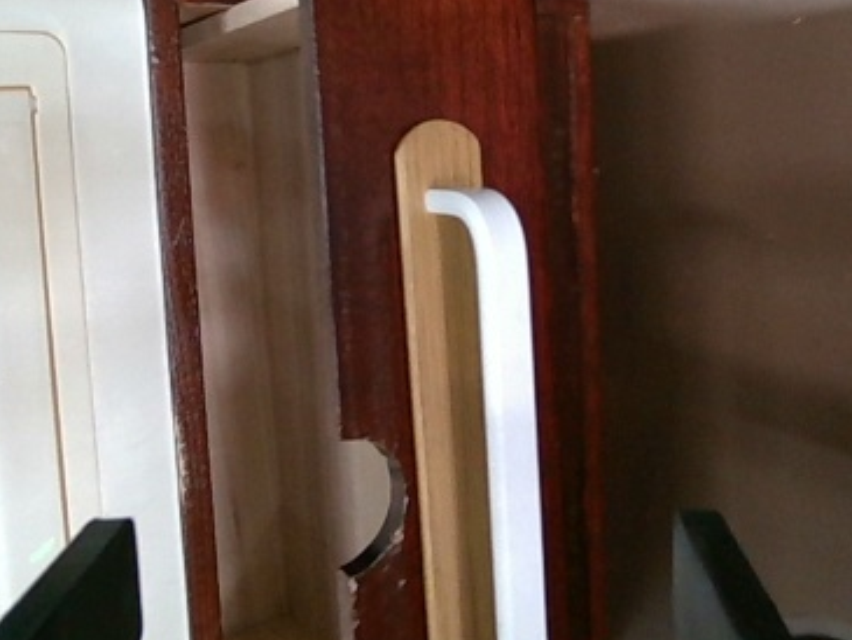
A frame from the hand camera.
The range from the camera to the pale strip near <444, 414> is 26 cm.
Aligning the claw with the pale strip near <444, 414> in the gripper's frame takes 1 cm to the right and 3 cm down.
